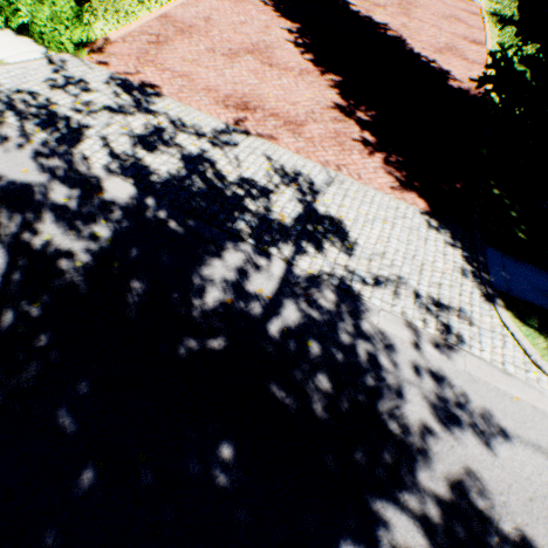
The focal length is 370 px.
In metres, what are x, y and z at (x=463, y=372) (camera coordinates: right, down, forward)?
(2.64, 1.40, 5.37)

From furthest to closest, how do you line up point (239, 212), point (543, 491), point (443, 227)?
point (443, 227), point (239, 212), point (543, 491)

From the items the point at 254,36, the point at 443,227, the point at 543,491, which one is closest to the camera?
the point at 543,491

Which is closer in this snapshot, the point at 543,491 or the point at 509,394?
the point at 543,491

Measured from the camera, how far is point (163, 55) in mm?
9783

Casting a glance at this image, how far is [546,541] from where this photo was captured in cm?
409

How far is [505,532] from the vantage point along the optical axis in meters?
4.04

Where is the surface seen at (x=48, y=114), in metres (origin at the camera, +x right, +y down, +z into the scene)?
(-4.26, -3.00, 6.93)

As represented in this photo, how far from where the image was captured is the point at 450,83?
40.6 ft

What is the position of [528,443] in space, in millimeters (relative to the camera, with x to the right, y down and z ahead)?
(3215, 2156, 4877)

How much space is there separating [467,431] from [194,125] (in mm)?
7358

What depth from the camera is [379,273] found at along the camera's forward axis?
633cm

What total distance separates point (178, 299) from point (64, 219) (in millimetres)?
2140

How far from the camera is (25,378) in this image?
147 inches

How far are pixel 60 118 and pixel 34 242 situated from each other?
3.31 metres

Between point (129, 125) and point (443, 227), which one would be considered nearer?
point (129, 125)

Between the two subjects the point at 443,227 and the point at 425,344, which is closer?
the point at 425,344

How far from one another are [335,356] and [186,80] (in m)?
7.89

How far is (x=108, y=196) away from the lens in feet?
19.3

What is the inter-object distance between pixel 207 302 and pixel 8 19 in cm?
977

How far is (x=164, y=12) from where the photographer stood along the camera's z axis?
36.9 ft

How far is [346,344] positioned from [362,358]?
278 mm

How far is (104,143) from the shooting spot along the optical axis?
6.76 m
